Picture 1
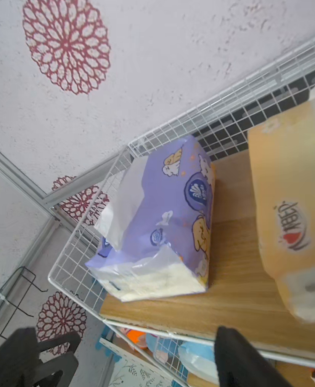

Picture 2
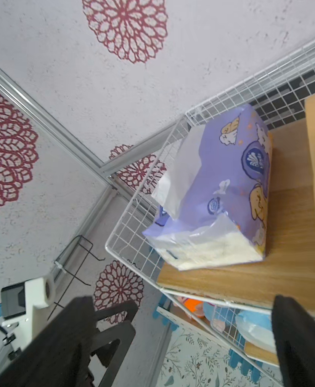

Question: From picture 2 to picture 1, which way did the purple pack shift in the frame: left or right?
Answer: Left.

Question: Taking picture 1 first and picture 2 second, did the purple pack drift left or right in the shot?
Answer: Right.

